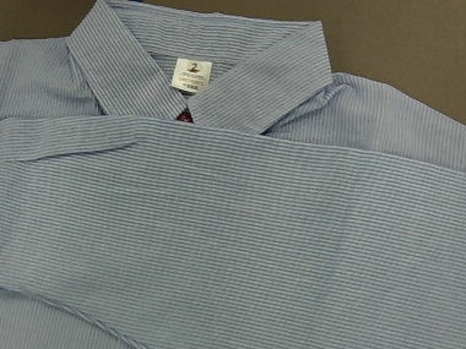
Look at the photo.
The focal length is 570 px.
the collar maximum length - 186 mm
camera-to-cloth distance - 366 mm
